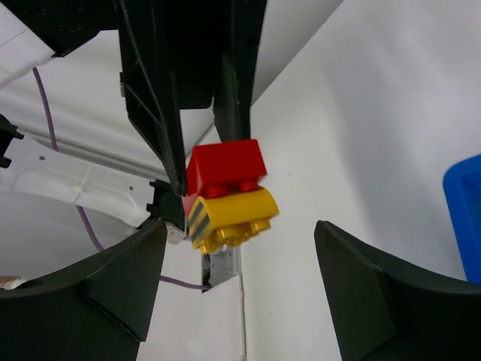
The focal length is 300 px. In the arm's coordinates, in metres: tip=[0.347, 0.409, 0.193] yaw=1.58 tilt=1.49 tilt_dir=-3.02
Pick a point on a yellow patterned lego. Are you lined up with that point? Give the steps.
Yellow patterned lego: pixel (229, 219)
Spot straight below the gripper: (240, 227)
Gap right in the image ≈ 0.014 m, ignoring height (the point only appears left of the landing spot because of the viewpoint)
Gap up in the image ≈ -0.006 m, ignoring height (the point only appears above the landing spot because of the viewpoint)
Image right, in the arm's axes = (cos(yaw), sin(yaw)) = (cos(1.58), sin(1.58)) = (-0.009, 1.000)
Image up, in the arm's axes = (-sin(yaw), cos(yaw)) = (-1.000, -0.009)
Move = gap right × image right + gap up × image up = 0.014 × (-0.009, 1.000) + (-0.006) × (-1.000, -0.009) = (0.006, 0.014) m
New position = tip + move = (0.347, 0.409) + (0.006, 0.014) = (0.353, 0.423) m
Distance to move = √(0.006² + 0.014²) = 0.015 m
Lined up (within 0.02 m)? 0.015 < 0.02, so yes
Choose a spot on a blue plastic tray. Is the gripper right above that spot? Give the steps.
Blue plastic tray: pixel (461, 183)
Spot straight below the gripper: (240, 227)
Gap right in the image ≈ 0.068 m
Gap up in the image ≈ 0.033 m
Image right, in the arm's axes = (cos(yaw), sin(yaw)) = (cos(1.58), sin(1.58)) = (-0.009, 1.000)
Image up, in the arm's axes = (-sin(yaw), cos(yaw)) = (-1.000, -0.009)
Move = gap right × image right + gap up × image up = 0.068 × (-0.009, 1.000) + 0.033 × (-1.000, -0.009) = (-0.034, 0.068) m
New position = tip + move = (0.347, 0.409) + (-0.034, 0.068) = (0.313, 0.477) m
Distance to move = √((-0.034)² + 0.068²) = 0.076 m
Lined up (within 0.02 m)? 0.076 ≥ 0.02, so no
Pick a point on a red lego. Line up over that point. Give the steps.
Red lego: pixel (226, 168)
Spot straight below the gripper: (240, 227)
Gap right in the image ≈ 0.018 m, ignoring height (the point only appears left of the landing spot because of the viewpoint)
Gap up in the image ≈ 0.017 m
Image right, in the arm's axes = (cos(yaw), sin(yaw)) = (cos(1.58), sin(1.58)) = (-0.009, 1.000)
Image up, in the arm's axes = (-sin(yaw), cos(yaw)) = (-1.000, -0.009)
Move = gap right × image right + gap up × image up = 0.018 × (-0.009, 1.000) + 0.017 × (-1.000, -0.009) = (-0.017, 0.018) m
New position = tip + move = (0.347, 0.409) + (-0.017, 0.018) = (0.330, 0.427) m
Distance to move = √((-0.017)² + 0.018²) = 0.025 m
Lined up to begin with (within 0.02 m)? 0.025 ≥ 0.02, so no
